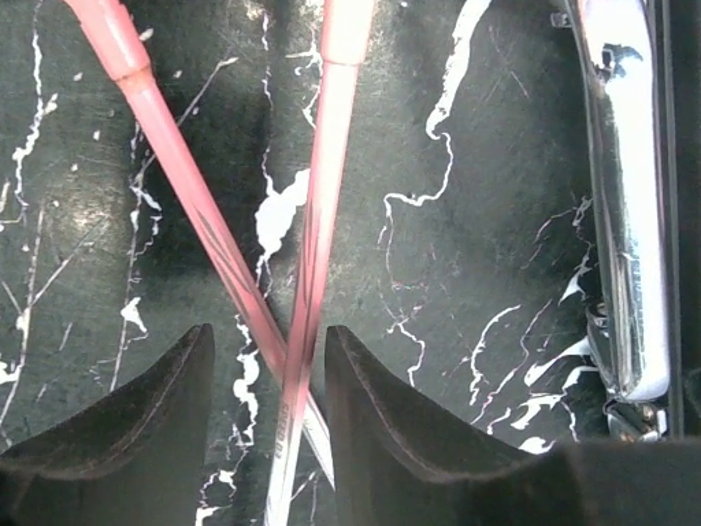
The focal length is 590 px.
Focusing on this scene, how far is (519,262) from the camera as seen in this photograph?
195mm

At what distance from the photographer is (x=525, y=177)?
0.18 metres

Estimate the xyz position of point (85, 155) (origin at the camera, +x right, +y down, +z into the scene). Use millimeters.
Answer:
(-69, -28, 146)

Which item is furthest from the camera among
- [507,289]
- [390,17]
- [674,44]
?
[507,289]

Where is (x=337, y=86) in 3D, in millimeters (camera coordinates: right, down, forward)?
(-3, -40, 134)

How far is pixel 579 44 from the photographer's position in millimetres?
114

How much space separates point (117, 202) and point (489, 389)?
14.0cm

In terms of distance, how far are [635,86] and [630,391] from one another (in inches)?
2.80

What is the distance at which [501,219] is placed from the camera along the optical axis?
7.34 inches

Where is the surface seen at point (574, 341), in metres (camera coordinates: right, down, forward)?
(0.076, 0.027, 0.215)

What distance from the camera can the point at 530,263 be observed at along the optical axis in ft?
0.64

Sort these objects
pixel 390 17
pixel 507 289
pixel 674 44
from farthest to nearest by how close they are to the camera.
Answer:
pixel 507 289 → pixel 390 17 → pixel 674 44

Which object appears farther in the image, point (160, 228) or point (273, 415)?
point (273, 415)

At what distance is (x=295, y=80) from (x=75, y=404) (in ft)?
0.39

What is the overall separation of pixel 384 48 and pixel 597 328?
0.10 metres

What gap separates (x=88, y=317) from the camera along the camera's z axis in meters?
0.16

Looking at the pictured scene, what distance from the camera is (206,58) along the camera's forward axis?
0.473ft

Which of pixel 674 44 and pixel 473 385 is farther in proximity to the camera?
pixel 473 385

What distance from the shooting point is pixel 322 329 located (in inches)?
7.33

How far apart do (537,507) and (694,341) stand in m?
0.15

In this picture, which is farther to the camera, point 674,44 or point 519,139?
point 519,139

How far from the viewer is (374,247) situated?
179 millimetres

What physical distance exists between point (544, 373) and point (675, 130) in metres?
0.10
